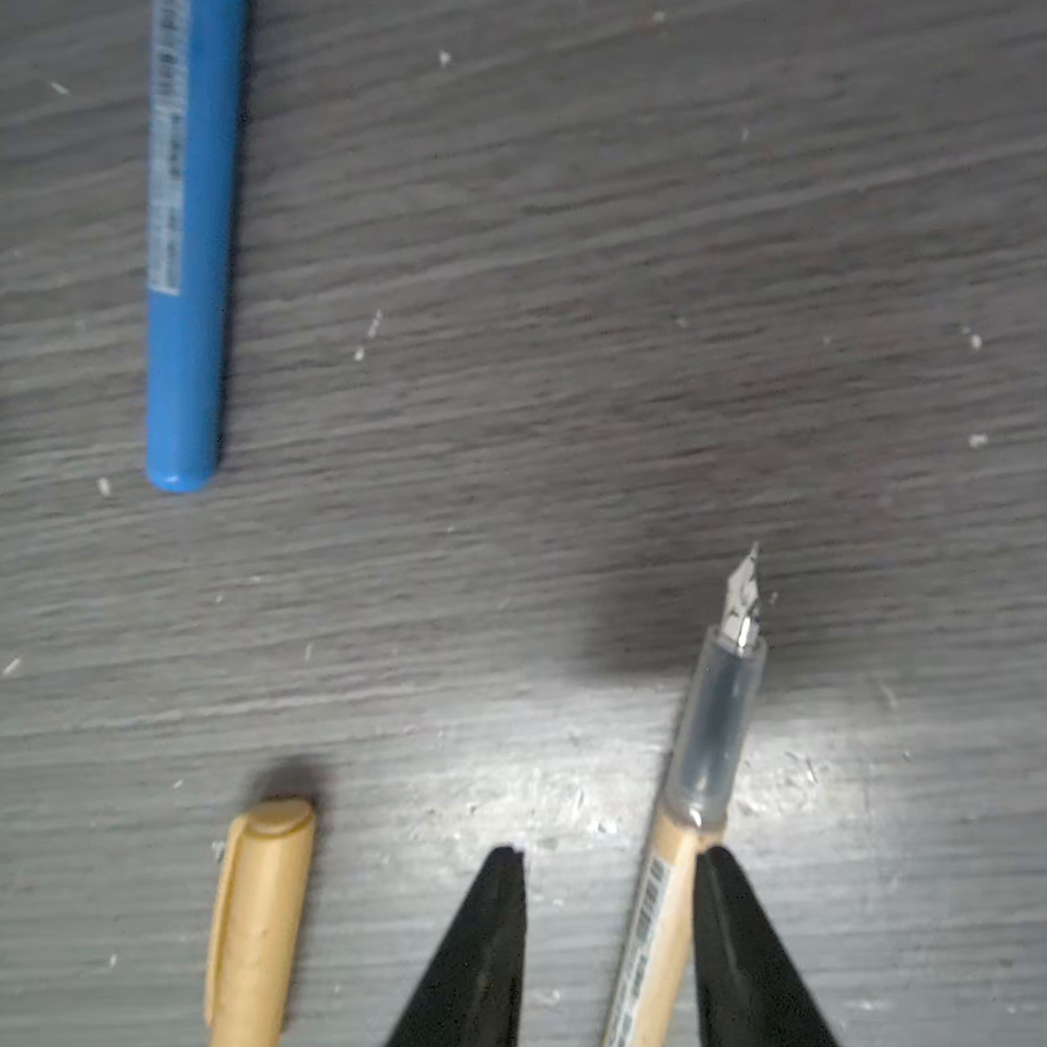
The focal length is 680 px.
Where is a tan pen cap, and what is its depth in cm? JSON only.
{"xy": [267, 849], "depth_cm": 12.3}
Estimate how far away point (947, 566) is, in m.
0.112
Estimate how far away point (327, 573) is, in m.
0.124
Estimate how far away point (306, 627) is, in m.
0.127
